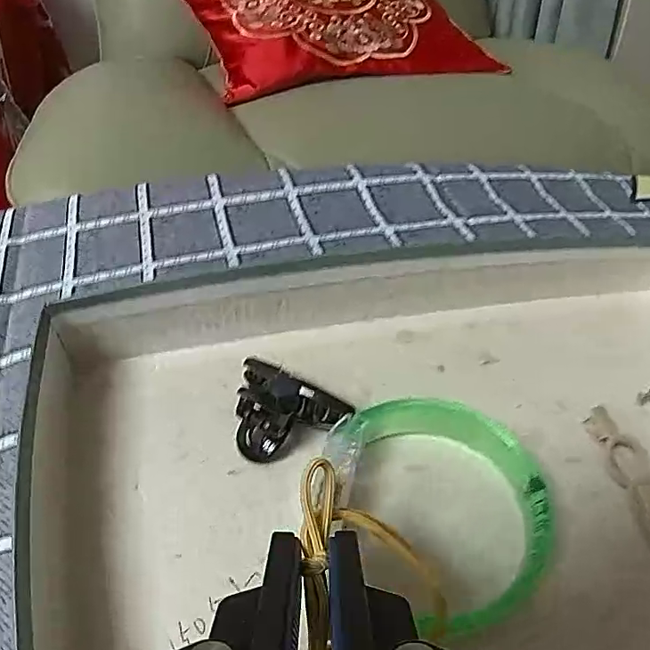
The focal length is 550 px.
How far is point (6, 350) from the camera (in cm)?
20.5
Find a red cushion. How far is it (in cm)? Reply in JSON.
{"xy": [329, 12], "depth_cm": 61.5}
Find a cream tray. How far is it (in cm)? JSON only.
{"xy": [151, 332], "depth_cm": 19.1}
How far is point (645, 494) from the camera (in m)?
0.169
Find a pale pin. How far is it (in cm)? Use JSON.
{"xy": [621, 448], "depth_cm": 18.1}
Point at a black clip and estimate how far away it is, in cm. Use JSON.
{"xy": [274, 410], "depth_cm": 16.8}
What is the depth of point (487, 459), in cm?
17.6
